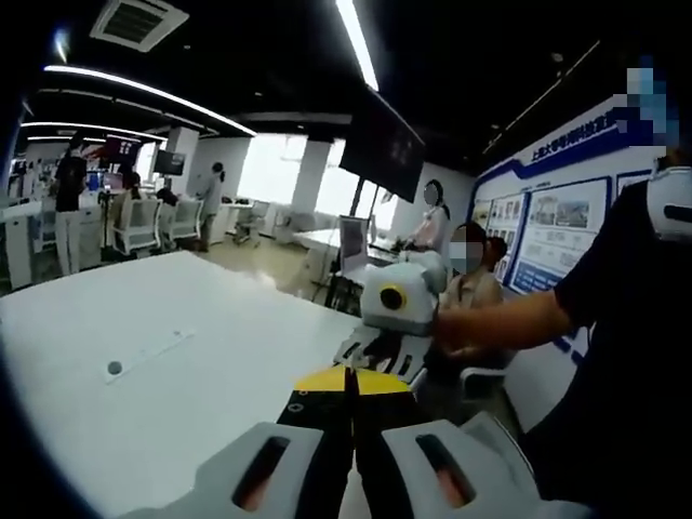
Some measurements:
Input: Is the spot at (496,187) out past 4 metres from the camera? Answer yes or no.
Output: No
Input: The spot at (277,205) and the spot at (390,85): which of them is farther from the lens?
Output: The spot at (277,205)
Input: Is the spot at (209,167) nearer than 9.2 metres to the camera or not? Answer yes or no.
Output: Yes
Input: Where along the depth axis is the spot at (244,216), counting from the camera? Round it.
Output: 4.5 metres
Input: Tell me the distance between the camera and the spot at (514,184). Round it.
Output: 2.3 metres
